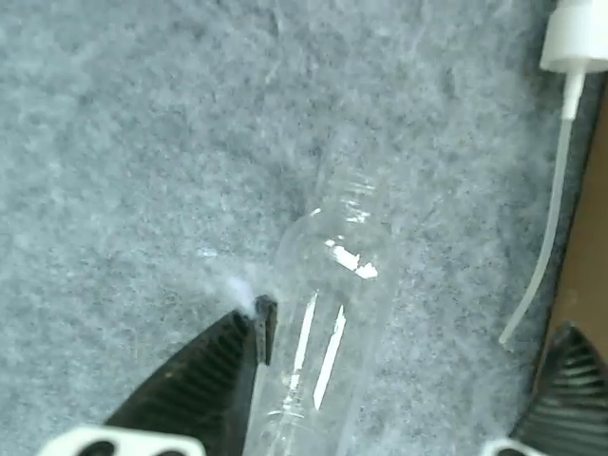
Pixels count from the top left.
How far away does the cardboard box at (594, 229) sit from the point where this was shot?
It's roughly 0.157 m from the lens.
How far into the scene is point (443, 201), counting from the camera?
Somewhere near 0.165 m.
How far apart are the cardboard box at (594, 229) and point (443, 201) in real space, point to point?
Somewhere around 0.054 m.
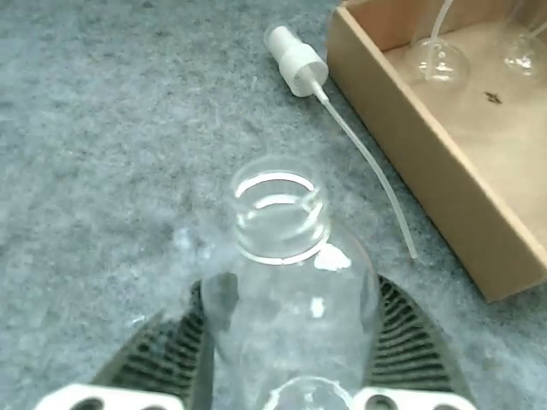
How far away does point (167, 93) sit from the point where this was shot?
It's roughly 0.212 m from the lens.
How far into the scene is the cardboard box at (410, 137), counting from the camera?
Somewhere near 0.176 m.
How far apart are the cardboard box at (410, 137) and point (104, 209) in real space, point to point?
Somewhere around 0.144 m.
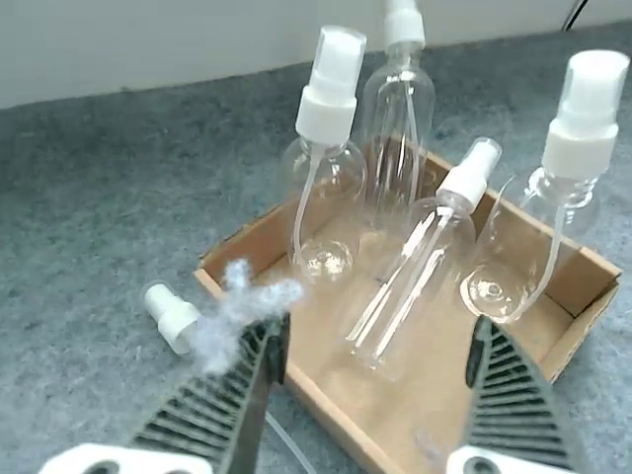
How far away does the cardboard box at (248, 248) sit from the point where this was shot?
It's roughly 0.248 m from the lens.
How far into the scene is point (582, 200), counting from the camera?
Somewhere near 0.179 m.
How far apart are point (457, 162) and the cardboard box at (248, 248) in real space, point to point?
Somewhere around 0.173 m.
